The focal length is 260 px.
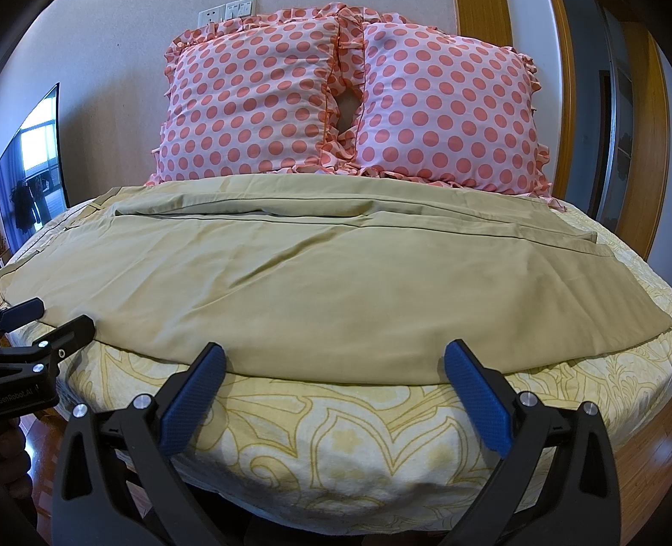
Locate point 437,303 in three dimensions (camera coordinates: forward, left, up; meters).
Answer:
(0.143, -0.058, -0.017)

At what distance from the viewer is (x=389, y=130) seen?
41.1cm

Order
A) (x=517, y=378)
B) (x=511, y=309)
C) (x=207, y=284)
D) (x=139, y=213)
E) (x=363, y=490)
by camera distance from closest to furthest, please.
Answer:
(x=363, y=490), (x=517, y=378), (x=511, y=309), (x=207, y=284), (x=139, y=213)

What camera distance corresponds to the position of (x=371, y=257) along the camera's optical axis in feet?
0.623

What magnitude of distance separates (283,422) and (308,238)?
15.5 centimetres

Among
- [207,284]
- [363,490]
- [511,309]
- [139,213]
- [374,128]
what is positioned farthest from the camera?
[374,128]

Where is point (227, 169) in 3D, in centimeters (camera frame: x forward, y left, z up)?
(46.1, 21.6, 20.5)

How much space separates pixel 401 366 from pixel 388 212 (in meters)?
0.181

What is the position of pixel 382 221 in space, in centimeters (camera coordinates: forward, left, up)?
(24.5, -4.5, 4.9)

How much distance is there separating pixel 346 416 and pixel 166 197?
33.5 cm

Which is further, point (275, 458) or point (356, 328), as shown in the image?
point (356, 328)

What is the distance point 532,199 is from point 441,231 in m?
0.299

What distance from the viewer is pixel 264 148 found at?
0.441 metres

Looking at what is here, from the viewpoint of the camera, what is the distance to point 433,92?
356 millimetres

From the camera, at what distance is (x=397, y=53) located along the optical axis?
0.357 m

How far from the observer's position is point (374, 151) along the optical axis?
43.0 cm

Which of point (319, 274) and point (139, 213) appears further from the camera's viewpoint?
point (139, 213)

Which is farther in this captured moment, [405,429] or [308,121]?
[308,121]

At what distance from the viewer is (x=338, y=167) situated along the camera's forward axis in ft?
1.433

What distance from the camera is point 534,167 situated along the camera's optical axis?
37.9 centimetres

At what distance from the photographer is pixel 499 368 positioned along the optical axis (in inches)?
3.93

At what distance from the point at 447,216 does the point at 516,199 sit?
203mm

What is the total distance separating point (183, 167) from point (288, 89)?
27.6 centimetres
